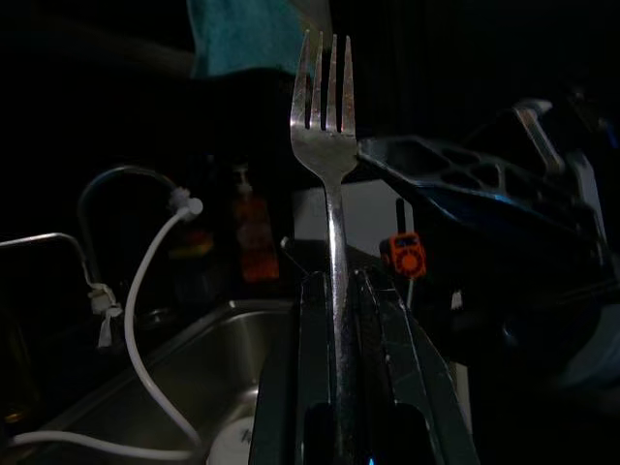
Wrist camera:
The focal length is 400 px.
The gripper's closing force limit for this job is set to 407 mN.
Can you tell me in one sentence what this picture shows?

In a dimly lit space, a metal fork stands upright between dark gripper jaws, with a metal sink and a white hose to the left.

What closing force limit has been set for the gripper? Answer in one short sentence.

The closing force limit is 407 mN.

Which one is closer up, the point at column 288, row 369 or the silver fork seen at column 328, row 116?

point at column 288, row 369

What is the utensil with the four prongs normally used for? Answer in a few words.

Picking up and eating food

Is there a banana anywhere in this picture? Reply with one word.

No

